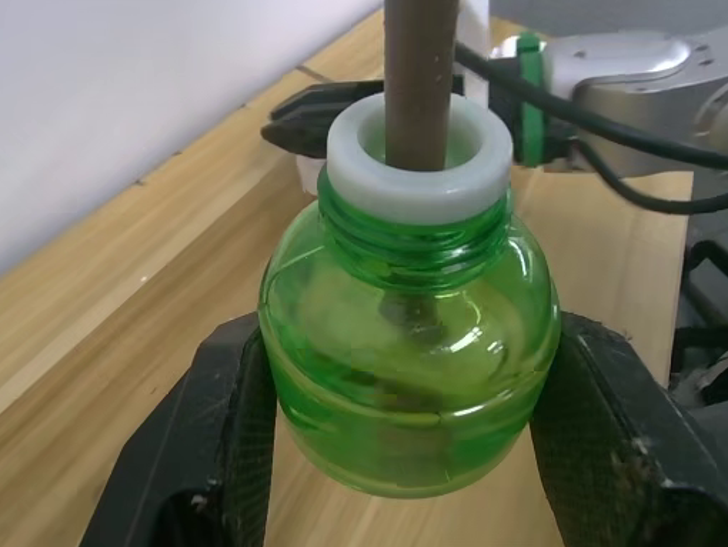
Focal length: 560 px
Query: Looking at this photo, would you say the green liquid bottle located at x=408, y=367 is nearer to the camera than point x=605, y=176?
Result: yes
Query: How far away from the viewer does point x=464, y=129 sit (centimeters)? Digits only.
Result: 6.8
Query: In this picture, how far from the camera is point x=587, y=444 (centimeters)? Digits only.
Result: 7.0
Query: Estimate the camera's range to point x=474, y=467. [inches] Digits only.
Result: 3.2
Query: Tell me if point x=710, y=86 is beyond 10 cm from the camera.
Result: yes
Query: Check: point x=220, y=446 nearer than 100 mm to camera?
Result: yes
